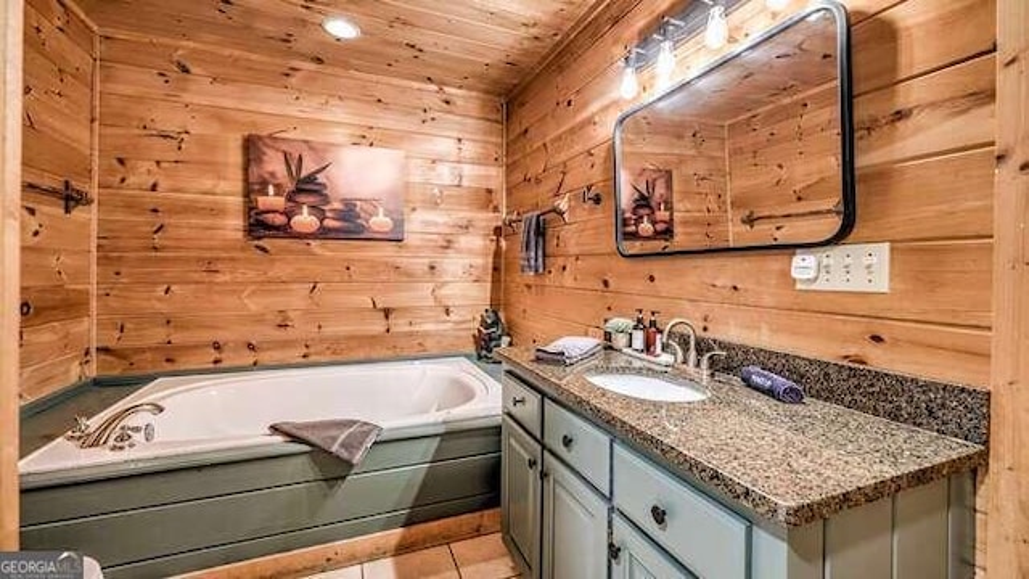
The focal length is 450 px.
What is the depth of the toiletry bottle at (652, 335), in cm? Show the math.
Edge pixels: (652, 310), (652, 355)
True span ~ 17.1 cm
Span in pixels = 355 - 310 = 45 px
Depth = focal length * true span / span in pixels = 450 * 17.1 / 45 = 171.0 cm
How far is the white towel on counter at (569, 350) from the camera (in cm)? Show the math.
Edge pixels: (535, 349), (602, 349)
True span ~ 25.2 cm
Span in pixels = 602 - 535 = 67 px
Depth = focal length * true span / span in pixels = 450 * 25.2 / 67 = 169.3 cm
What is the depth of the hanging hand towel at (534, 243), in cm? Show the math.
Edge pixels: (533, 212), (532, 274)
True span ~ 36.6 cm
Span in pixels = sqrt((533 - 532)**2 + (274 - 212)**2) = 62 px
Depth = focal length * true span / span in pixels = 450 * 36.6 / 62 = 265.6 cm
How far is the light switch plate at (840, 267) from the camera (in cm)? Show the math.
Edge pixels: (790, 267), (890, 267)
True span ~ 24.8 cm
Span in pixels = 890 - 790 = 100 px
Depth = focal length * true span / span in pixels = 450 * 24.8 / 100 = 111.6 cm
